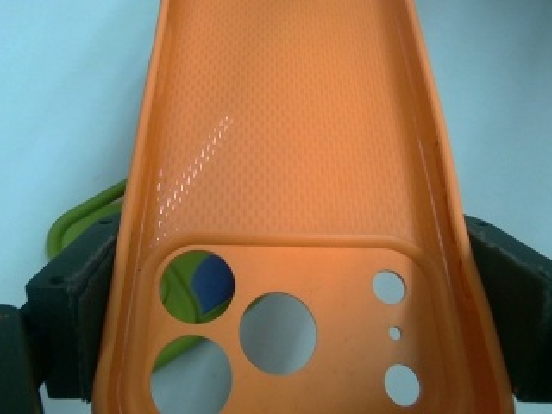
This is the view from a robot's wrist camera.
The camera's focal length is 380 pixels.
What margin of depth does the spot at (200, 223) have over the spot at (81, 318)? 2.1 cm
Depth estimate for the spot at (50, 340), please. 5.8 cm
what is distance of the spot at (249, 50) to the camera 10.2 cm
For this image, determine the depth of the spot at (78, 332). 5.8 cm
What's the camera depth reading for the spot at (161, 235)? 7.8 cm
